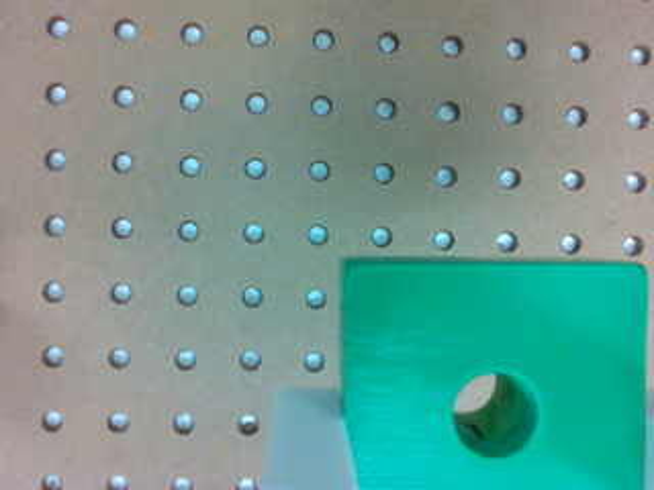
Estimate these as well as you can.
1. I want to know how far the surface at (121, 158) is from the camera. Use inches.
9.6 in
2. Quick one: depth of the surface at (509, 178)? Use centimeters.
25.2 cm
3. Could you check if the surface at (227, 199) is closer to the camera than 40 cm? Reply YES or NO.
YES
